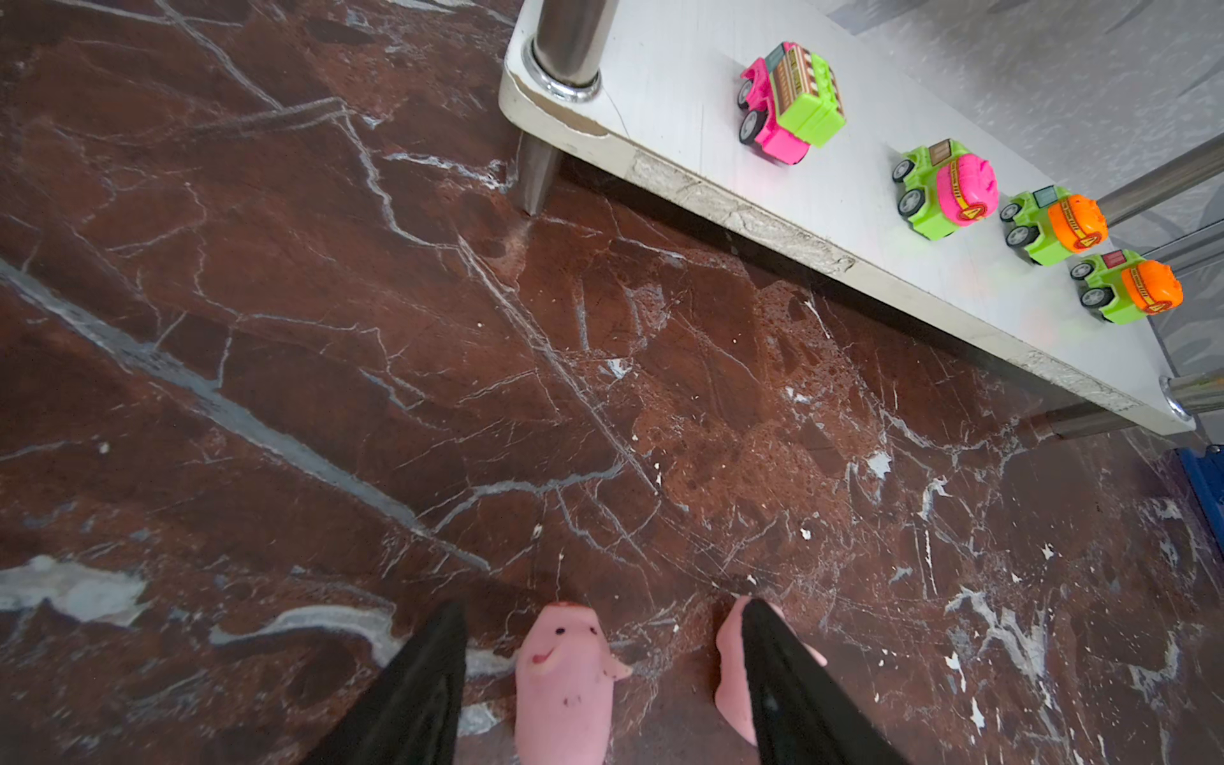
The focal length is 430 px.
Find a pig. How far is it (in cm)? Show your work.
Location: (567, 667)
Edge pixels: (515, 683), (612, 684)
Size in the image = √((612 − 515)² + (684 − 683)²) = 97 px
Real size ≈ 3.0 cm
Depth = focal length × real size ÷ size in the image = 430 × 3.0 ÷ 97 = 13.3 cm
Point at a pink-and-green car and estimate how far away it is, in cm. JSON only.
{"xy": [788, 94], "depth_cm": 17.2}
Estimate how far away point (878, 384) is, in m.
0.283
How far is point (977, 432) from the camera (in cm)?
31.0
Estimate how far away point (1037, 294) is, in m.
0.271
